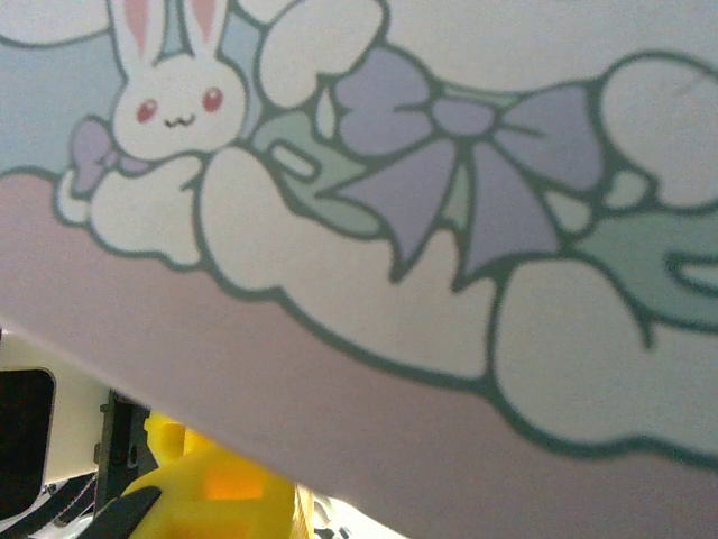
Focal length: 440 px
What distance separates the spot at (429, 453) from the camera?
~53 mm

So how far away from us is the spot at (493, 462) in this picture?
~52 mm

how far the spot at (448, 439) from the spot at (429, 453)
~3 mm

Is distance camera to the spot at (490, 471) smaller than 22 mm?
No

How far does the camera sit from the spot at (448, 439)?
~53 mm

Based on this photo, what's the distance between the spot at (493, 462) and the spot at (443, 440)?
~6 mm

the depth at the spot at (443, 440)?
~53 mm

